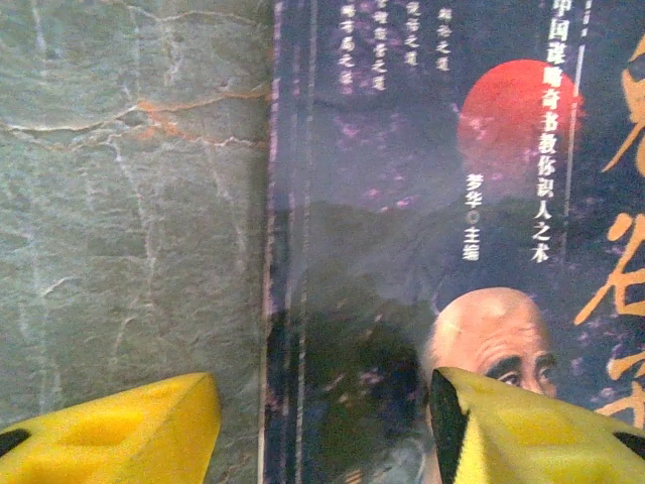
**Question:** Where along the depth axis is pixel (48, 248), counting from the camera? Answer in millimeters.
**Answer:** 81 mm.

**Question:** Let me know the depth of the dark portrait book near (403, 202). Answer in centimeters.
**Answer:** 9.9 cm.

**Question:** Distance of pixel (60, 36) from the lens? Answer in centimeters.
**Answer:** 8.0 cm.

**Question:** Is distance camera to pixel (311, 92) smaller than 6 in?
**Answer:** Yes.

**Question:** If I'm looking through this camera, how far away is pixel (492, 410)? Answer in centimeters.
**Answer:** 6.9 cm.

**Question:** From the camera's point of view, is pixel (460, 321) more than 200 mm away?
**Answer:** No.

